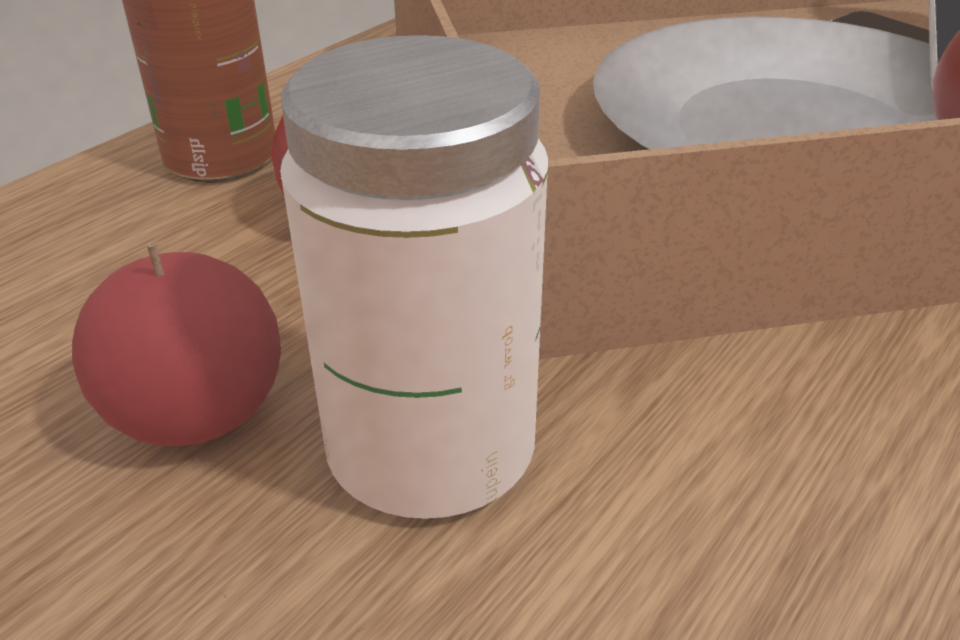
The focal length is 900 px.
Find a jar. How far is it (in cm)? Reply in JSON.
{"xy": [419, 265], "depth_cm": 19.7}
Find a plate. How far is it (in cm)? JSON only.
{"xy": [761, 80], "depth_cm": 47.8}
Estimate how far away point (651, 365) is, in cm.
30.9
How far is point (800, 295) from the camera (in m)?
0.318
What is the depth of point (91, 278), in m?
0.351
